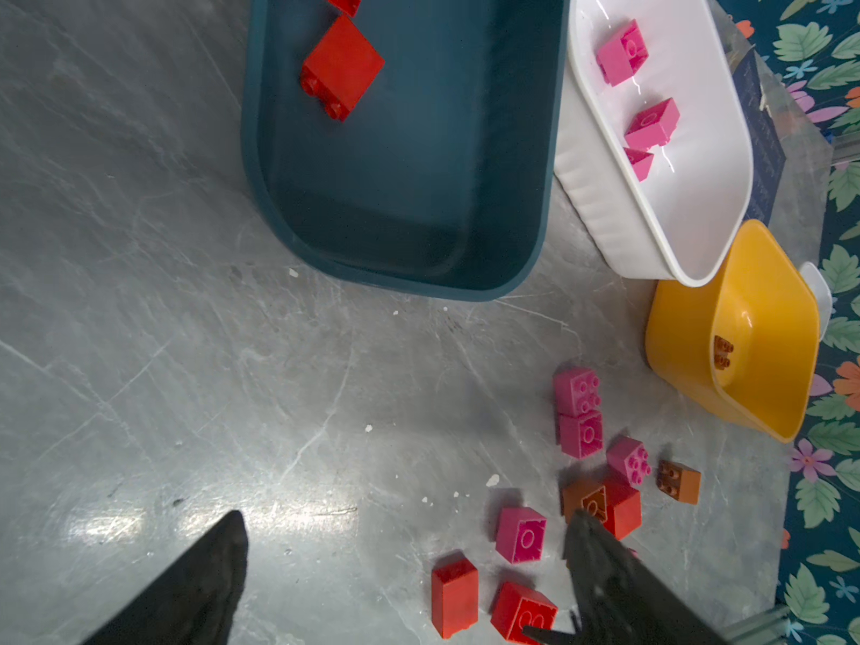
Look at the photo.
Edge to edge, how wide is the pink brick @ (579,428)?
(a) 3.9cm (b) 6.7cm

(a) 3.9cm

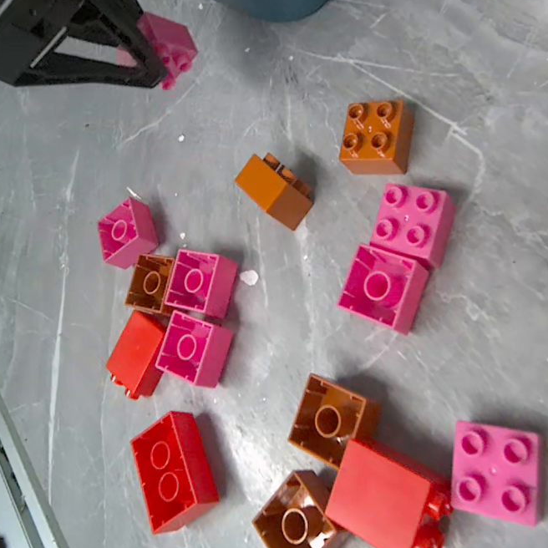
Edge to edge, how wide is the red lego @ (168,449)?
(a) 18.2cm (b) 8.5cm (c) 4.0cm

(c) 4.0cm

